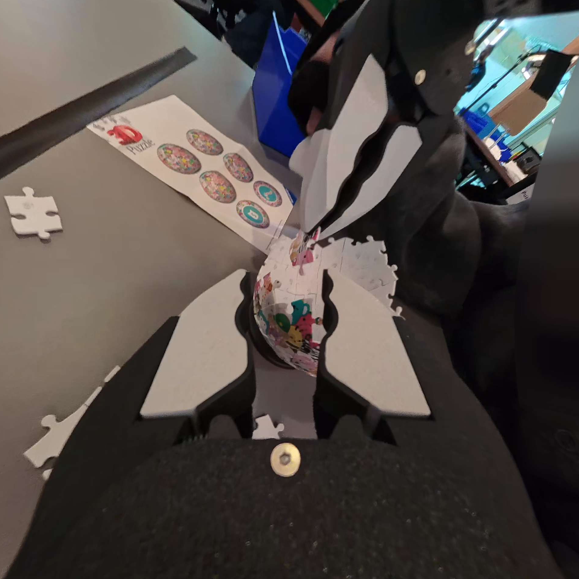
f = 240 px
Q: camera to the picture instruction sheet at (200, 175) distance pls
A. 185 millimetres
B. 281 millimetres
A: B
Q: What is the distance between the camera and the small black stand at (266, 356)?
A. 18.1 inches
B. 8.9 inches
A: B
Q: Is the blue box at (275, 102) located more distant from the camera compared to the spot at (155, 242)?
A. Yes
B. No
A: A
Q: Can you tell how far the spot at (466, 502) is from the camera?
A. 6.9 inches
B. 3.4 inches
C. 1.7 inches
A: C
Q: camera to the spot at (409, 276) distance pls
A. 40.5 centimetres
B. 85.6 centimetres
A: A
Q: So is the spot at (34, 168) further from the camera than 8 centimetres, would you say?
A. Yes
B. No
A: A
